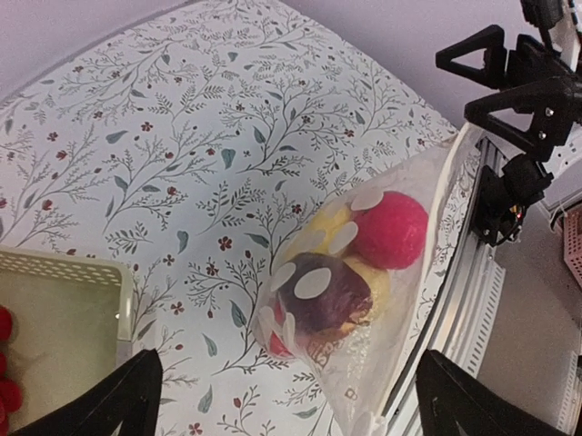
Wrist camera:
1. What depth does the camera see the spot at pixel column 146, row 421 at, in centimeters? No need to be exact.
The z-distance from the camera to the spot at pixel column 146, row 421 is 8 centimeters.
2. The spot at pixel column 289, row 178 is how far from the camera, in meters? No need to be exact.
Measured from the camera, the spot at pixel column 289, row 178 is 0.42 meters away.
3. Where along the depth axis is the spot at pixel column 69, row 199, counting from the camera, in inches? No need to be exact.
The spot at pixel column 69, row 199 appears at a camera distance of 12 inches.
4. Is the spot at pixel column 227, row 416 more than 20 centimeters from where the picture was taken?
Yes.
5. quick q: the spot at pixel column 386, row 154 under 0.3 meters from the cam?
No.
